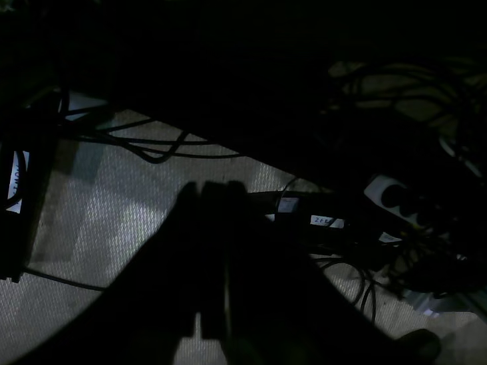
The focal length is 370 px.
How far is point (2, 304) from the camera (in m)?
0.567
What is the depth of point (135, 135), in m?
0.539
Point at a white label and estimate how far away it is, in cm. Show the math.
Position in the image: (318, 220)
Edges: (311, 219), (344, 224)
Apparent span = sqrt((344 - 311)^2 + (224 - 219)^2) = 33 px
True span ≈ 6.3 cm
Depth = focal length * true span / apparent span = 370 * 6.3 / 33 = 70.6 cm
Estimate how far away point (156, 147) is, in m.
0.550
